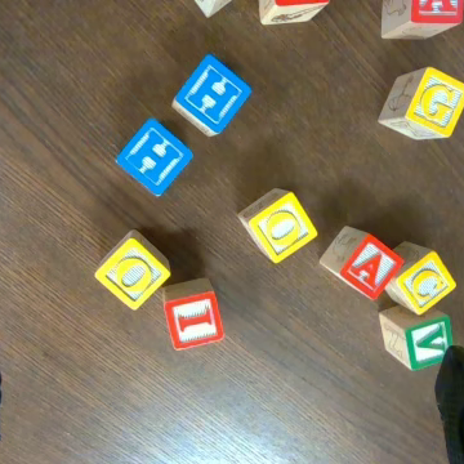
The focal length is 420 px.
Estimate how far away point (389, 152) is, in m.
0.267
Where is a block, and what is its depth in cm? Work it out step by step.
Pixel: (275, 219)
Edges: (253, 240), (302, 208)
Size in pixels = √((302 − 253)² + (240 − 208)²) = 59 px
Real size ≈ 3.2 cm
Depth = focal length × real size / size in pixels = 420 × 3.2 / 59 = 22.8 cm
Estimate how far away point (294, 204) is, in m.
0.233
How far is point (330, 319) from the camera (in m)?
0.280
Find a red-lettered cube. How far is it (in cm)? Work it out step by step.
Pixel: (357, 258)
Edges: (334, 240), (388, 281)
Size in pixels = √((388 − 334)² + (281 − 240)²) = 68 px
Real size ≈ 4.0 cm
Depth = focal length × real size / size in pixels = 420 × 4.0 / 68 = 24.7 cm
